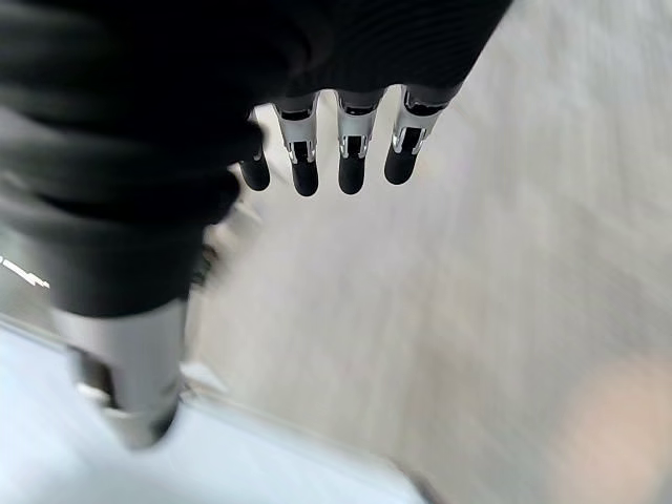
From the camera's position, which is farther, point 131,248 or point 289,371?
point 289,371

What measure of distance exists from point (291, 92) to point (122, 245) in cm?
5.9

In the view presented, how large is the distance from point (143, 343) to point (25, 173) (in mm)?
50

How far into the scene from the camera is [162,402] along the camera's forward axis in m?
0.11

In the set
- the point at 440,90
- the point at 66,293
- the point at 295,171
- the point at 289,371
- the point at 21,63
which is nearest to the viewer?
the point at 21,63

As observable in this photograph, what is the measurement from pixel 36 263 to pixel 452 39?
0.315 feet

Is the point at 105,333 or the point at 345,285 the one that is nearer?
the point at 105,333

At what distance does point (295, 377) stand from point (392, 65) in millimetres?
884

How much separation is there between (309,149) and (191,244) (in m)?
0.13

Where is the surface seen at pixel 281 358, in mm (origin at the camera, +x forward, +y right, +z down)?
(920, -104, 252)

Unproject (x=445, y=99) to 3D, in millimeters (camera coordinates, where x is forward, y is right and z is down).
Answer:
(96, 37, -49)

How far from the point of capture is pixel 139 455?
0.55m

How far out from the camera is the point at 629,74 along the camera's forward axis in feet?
2.98

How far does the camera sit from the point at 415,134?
13.4 centimetres

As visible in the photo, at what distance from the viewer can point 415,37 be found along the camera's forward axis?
0.07 m

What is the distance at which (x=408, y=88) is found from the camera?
90 mm

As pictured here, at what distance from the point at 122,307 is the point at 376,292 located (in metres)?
0.87

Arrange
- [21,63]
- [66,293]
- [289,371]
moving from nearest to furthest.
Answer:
1. [21,63]
2. [66,293]
3. [289,371]

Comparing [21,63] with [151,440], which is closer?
[21,63]

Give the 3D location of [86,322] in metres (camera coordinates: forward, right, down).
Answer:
(0.076, -0.053, 0.012)

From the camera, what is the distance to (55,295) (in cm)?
6.9

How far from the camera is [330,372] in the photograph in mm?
866

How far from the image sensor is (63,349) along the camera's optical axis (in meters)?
0.60
